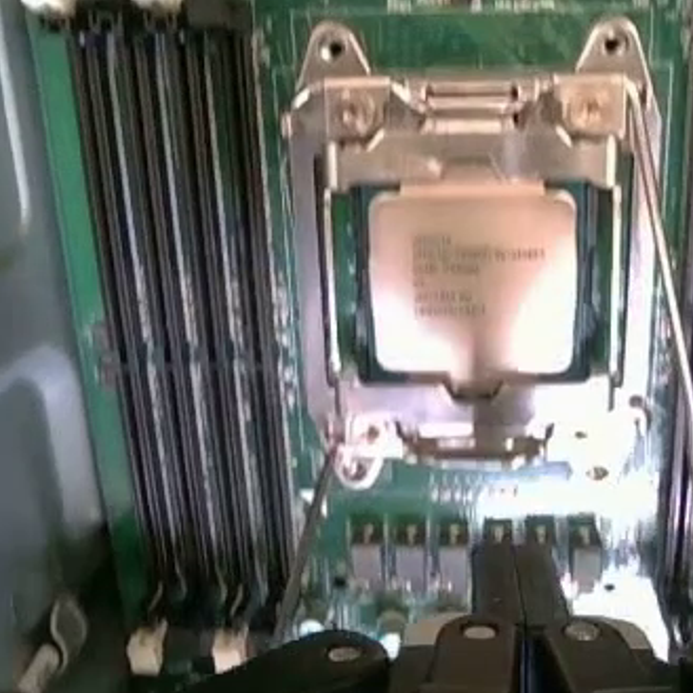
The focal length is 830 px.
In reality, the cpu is 4 cm wide.
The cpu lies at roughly 17 cm from the camera.
